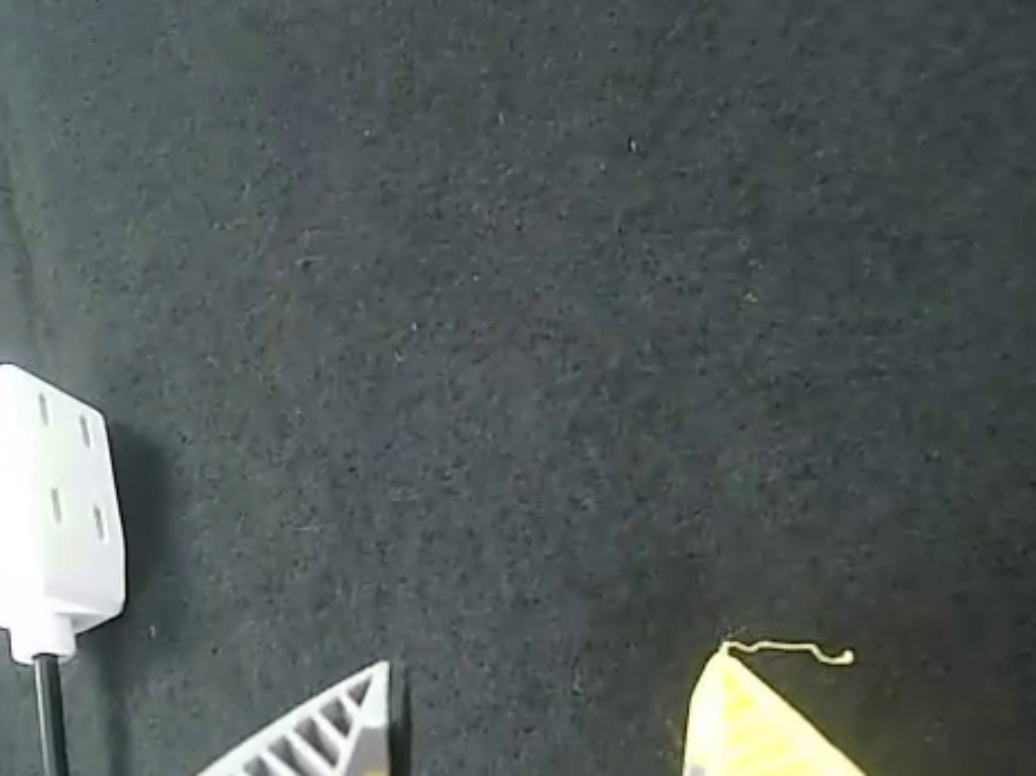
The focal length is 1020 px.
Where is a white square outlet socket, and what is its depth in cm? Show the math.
Pixel: (32, 504)
Edges: (7, 366), (53, 655)
Apparent size = sqrt((53 - 7)^2 + (655 - 366)^2) = 293 px
True size ≈ 5.8 cm
Depth = focal length * true size / apparent size = 1020 * 5.8 / 293 = 20.2 cm
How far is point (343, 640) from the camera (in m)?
0.188
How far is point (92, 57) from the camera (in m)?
0.272
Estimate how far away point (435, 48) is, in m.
0.226
